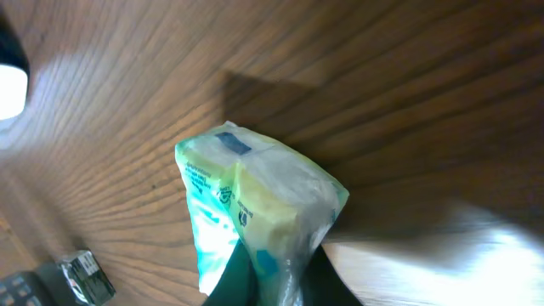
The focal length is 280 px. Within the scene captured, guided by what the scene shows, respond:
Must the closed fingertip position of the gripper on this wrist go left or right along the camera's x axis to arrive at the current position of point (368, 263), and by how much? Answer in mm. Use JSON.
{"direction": "right", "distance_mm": 33}

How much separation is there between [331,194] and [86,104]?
163 mm

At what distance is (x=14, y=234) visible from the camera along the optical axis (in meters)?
0.737

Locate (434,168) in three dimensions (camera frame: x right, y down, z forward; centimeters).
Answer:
(4.1, 0.4, 6.8)

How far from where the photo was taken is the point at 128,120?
144 millimetres

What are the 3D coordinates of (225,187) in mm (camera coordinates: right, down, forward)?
(-13, 10, 79)

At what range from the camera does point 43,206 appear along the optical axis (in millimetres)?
366

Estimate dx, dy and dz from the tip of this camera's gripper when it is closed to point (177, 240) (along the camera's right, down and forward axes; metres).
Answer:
(-0.056, 0.019, 0.074)

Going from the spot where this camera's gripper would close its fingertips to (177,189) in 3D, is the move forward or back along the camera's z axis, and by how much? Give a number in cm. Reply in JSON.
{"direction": "forward", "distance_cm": 4.9}

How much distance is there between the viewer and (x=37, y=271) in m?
0.507

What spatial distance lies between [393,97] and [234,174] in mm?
46

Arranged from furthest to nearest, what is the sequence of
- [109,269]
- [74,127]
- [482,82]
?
[109,269] → [74,127] → [482,82]

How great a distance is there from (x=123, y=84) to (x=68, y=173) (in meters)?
0.162

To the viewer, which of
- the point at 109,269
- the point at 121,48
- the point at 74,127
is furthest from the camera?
the point at 109,269

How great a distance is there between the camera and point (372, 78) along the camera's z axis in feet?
0.223

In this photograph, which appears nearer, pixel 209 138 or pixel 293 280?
pixel 293 280

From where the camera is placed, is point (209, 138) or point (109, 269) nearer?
point (209, 138)

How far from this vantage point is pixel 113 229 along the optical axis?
233mm

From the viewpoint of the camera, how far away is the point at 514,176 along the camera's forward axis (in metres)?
0.059

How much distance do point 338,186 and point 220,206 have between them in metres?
0.036

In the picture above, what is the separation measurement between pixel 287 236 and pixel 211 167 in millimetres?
32

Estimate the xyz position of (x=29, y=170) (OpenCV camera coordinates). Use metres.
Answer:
(-0.288, 0.022, 0.328)

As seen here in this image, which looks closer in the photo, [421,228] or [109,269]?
[421,228]

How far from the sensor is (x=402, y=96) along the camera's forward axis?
6.6 centimetres

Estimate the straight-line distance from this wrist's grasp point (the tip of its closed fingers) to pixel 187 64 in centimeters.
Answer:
7.5

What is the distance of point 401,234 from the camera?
0.080 m

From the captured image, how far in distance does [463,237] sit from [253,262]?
55 mm
